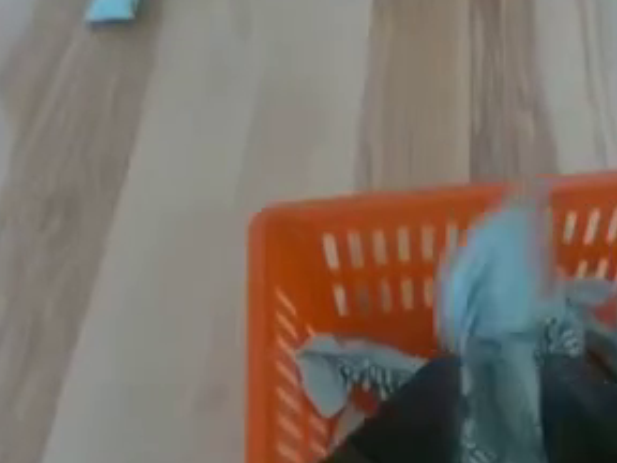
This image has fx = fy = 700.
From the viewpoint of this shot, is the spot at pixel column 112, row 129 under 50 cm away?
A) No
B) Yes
B)

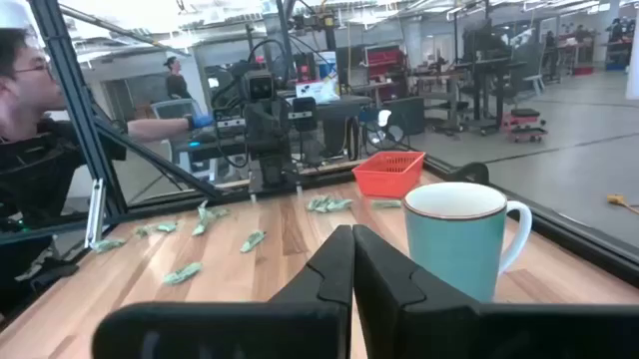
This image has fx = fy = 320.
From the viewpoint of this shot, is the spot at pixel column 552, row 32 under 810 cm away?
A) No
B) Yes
B)

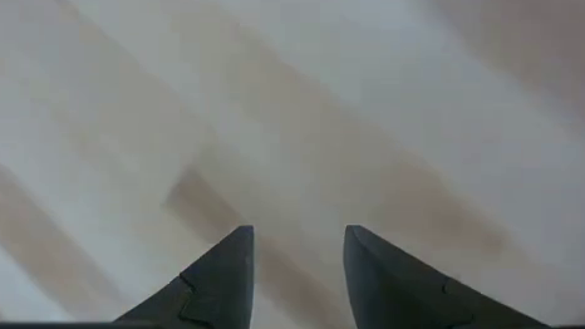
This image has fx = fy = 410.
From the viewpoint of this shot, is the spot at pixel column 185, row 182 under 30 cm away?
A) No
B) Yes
B)

